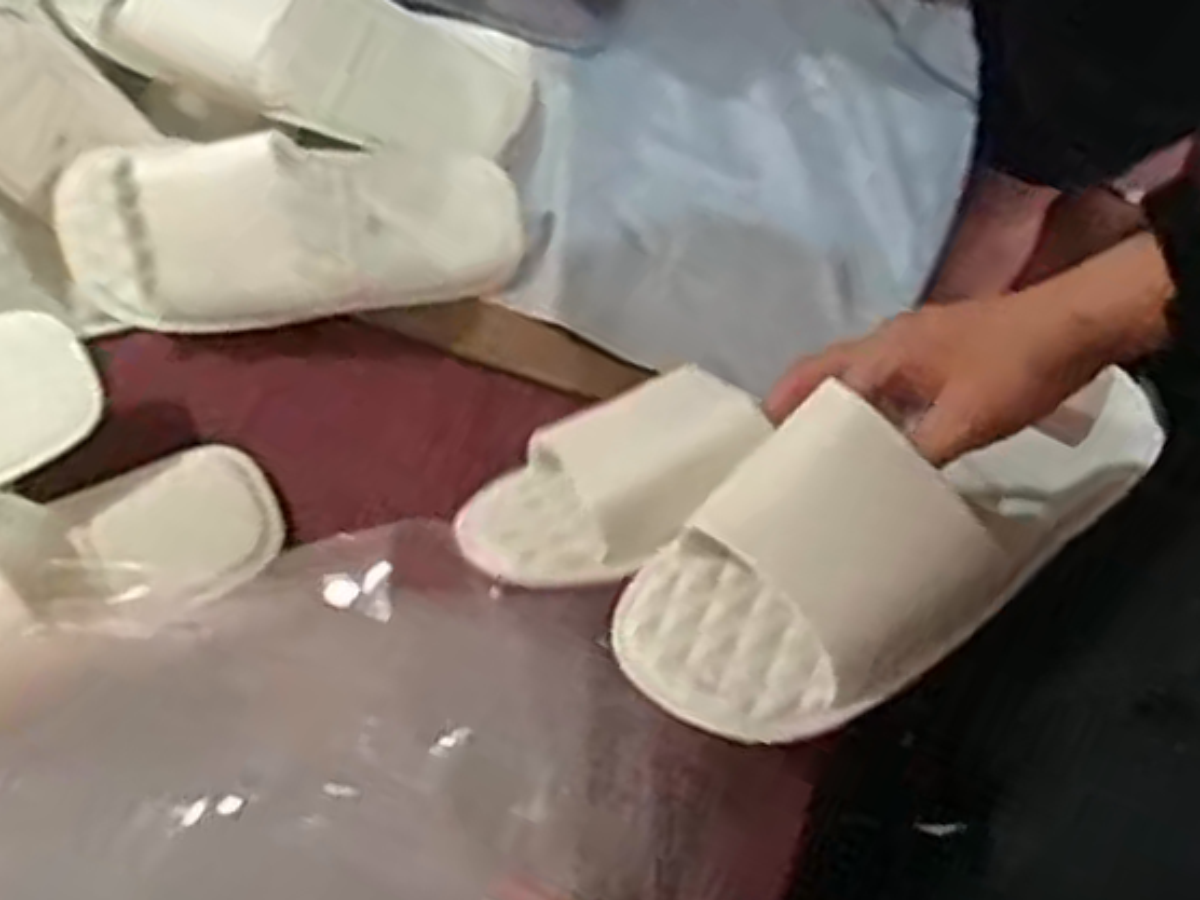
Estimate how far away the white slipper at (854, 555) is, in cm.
57.6
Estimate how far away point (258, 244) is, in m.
0.73
